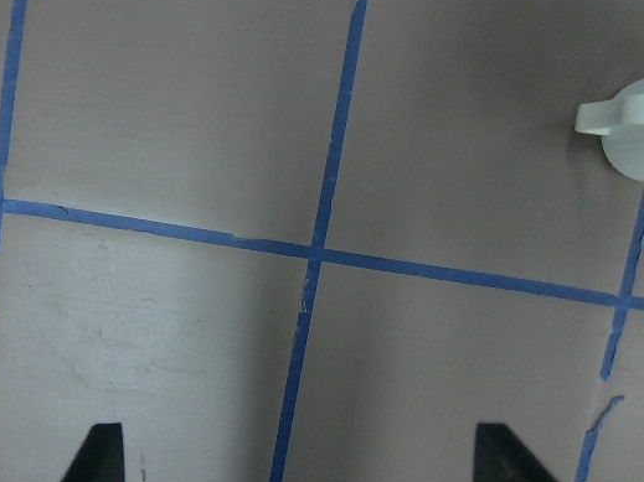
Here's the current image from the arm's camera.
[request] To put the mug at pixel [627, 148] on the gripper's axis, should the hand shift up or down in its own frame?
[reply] Up.
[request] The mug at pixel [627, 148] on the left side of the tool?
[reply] No.
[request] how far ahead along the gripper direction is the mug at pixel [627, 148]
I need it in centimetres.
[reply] 28.0 cm.
